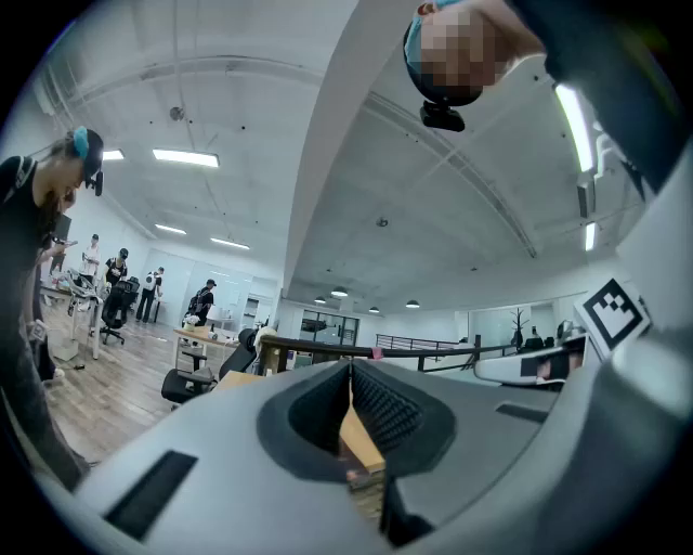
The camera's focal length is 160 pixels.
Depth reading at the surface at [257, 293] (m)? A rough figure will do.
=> Approx. 4.8 meters.
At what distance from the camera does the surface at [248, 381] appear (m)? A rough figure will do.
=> Approx. 0.8 meters.
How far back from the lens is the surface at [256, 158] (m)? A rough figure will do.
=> Approx. 2.2 meters.
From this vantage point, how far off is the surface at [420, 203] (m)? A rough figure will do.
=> Approx. 2.5 meters.
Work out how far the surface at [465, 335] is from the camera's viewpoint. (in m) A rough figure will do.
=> Approx. 4.4 meters.
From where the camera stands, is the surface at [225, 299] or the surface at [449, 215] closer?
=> The surface at [449, 215].
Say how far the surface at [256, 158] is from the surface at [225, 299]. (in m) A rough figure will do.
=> Approx. 3.9 meters.
